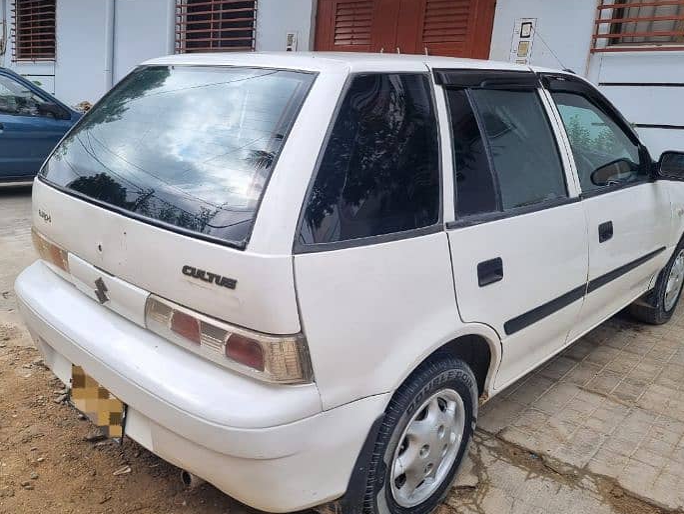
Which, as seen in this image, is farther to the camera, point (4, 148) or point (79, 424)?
point (4, 148)

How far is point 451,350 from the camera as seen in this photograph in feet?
7.32

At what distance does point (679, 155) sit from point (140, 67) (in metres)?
2.93

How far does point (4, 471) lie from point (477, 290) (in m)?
1.97

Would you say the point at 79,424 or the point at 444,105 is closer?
the point at 444,105

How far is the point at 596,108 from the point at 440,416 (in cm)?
205

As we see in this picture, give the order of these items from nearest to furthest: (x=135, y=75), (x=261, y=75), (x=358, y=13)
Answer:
(x=261, y=75) → (x=135, y=75) → (x=358, y=13)

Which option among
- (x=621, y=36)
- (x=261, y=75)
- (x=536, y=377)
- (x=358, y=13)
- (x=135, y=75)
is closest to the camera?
(x=261, y=75)

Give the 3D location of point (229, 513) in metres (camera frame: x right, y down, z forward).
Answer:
(-0.42, 0.95, 2.23)

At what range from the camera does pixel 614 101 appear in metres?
6.10

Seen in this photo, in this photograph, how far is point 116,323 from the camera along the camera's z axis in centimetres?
205

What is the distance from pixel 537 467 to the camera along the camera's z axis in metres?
2.64

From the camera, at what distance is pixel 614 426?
3.01m

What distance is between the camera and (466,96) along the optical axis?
7.62ft

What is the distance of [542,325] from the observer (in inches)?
104

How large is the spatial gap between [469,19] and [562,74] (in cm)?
441

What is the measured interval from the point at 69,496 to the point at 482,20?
6.41 m

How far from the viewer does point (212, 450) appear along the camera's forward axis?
1698 mm

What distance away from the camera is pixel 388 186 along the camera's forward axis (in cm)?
195

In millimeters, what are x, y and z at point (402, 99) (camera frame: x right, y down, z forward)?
(208, -538, 2072)

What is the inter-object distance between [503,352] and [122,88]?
1951 mm

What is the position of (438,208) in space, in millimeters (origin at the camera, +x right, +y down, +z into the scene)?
(332, -166, 2078)
